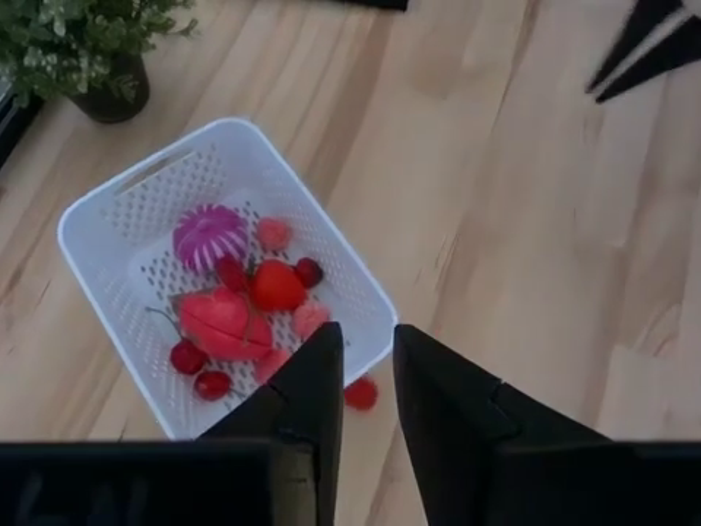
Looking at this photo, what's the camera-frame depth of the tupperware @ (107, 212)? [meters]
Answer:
0.313 m
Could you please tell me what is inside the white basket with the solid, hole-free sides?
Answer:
The white basket's sides actually have many small holes, and it holds red, pink and purple items.
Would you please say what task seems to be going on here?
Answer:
The gripper seems to be picking up or placing small reddish items at the basket, perhaps to gather them together.
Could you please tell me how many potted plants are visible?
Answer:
There is one potted plant visible.
